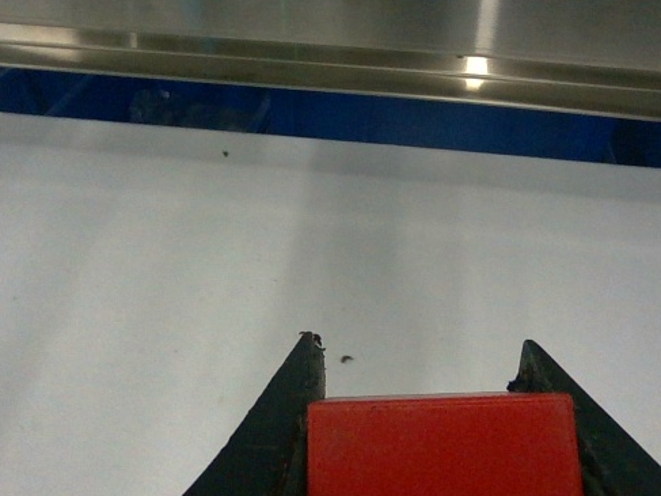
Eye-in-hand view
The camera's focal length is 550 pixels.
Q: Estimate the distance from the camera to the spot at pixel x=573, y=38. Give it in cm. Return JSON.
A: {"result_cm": 29.5}
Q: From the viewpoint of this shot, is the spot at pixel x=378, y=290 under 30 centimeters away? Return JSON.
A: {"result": false}
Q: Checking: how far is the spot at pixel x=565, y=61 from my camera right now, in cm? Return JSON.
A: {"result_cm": 30.7}
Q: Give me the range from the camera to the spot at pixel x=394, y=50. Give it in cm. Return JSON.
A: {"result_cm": 32.6}
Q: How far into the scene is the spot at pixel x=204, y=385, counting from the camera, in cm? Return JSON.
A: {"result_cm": 32.2}
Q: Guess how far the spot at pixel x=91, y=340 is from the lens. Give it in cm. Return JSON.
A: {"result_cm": 34.5}
